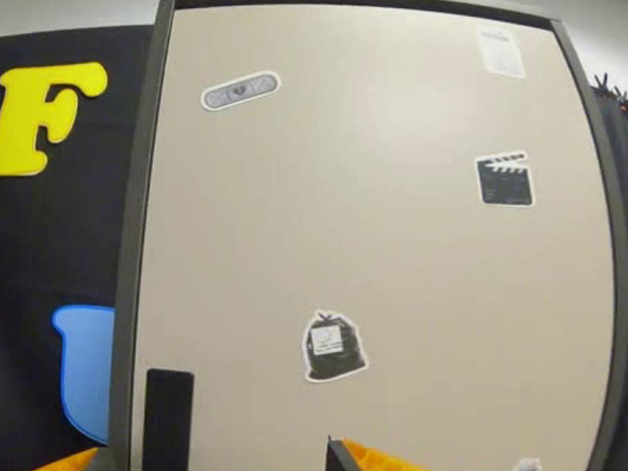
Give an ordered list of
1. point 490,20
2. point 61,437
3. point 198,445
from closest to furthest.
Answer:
1. point 198,445
2. point 490,20
3. point 61,437

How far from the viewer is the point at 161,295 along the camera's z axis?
0.274 meters

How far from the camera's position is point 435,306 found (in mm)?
285

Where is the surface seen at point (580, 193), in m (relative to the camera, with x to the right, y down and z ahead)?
(0.222, -0.039, 0.318)

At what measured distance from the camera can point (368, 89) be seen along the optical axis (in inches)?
12.69

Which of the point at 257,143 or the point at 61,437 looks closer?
the point at 257,143

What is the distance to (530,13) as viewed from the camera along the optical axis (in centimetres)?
36.2

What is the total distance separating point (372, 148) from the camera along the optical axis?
30.9cm

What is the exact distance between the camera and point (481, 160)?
1.028 feet

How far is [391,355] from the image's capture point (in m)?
0.276

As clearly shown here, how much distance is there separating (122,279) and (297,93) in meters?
0.199

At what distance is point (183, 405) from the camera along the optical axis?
0.840 feet

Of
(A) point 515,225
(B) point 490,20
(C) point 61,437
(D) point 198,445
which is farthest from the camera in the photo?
(C) point 61,437

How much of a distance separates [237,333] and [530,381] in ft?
0.698

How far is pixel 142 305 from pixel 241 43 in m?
0.246

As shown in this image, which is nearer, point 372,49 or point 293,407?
point 293,407

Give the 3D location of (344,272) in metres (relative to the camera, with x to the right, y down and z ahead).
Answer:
(0.020, 0.027, 0.287)

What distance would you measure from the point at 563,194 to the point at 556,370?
149mm

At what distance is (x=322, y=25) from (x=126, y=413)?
369 mm

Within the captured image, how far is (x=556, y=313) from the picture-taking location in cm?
29.1

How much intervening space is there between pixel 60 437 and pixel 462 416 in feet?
2.430

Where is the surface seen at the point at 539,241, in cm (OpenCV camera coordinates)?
(17.1, 0.4, 30.2)

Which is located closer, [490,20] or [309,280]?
[309,280]
